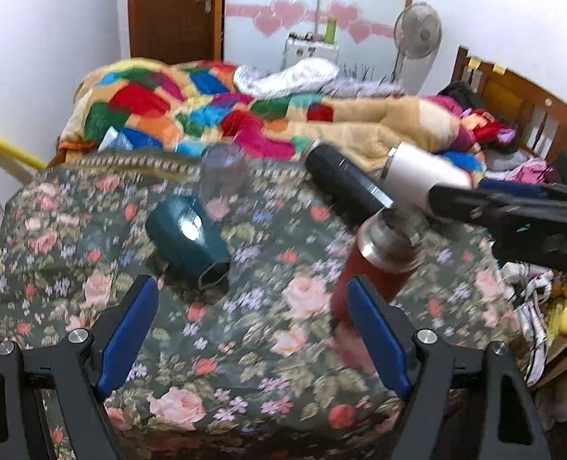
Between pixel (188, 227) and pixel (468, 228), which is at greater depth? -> Farther: pixel (468, 228)
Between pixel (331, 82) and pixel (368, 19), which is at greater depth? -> Farther: pixel (368, 19)
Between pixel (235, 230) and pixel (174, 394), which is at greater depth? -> Farther: pixel (235, 230)
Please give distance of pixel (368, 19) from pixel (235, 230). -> About 224.7 cm.
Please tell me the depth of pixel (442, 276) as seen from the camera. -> 33.0 cm from the camera.
